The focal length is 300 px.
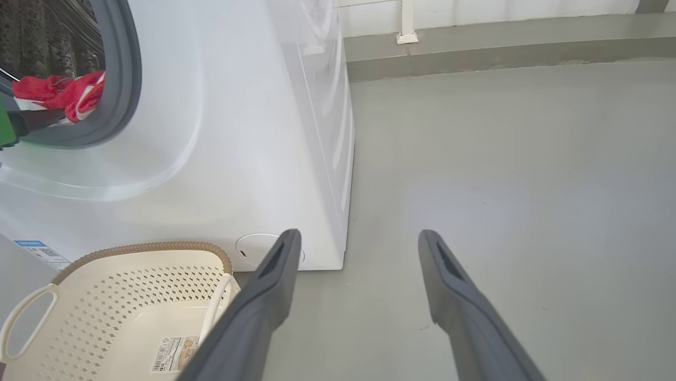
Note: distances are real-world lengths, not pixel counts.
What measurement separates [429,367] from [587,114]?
2.122ft

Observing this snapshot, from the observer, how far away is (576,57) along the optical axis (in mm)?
765

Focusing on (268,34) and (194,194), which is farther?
(194,194)

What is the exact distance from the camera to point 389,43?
82.7 centimetres

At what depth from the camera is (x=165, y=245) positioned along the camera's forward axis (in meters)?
0.409

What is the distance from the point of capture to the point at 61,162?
36.3 cm

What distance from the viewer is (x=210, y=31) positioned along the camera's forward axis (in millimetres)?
219

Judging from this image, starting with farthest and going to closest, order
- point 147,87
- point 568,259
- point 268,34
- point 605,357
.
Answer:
point 568,259 > point 605,357 > point 147,87 > point 268,34

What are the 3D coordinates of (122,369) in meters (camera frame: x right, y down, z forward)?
(-0.311, 0.258, 0.424)

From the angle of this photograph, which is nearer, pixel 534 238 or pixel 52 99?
pixel 52 99

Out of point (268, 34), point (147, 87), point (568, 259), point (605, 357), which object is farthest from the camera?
point (568, 259)

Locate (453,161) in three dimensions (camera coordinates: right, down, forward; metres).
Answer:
(0.237, -0.060, 0.599)

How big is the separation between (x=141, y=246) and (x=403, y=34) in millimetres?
794

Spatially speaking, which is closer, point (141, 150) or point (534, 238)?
point (141, 150)

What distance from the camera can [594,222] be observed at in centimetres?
45.1

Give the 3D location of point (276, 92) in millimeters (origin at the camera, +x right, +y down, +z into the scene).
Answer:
(-51, -82, 248)

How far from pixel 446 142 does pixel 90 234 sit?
0.658 metres

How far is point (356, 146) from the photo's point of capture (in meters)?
0.669

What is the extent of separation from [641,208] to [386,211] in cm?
42.0

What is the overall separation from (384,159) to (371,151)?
41 mm

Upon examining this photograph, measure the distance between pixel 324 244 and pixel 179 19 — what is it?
11.35 inches

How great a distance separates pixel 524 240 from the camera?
1.486ft

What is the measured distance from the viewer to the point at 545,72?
0.760m
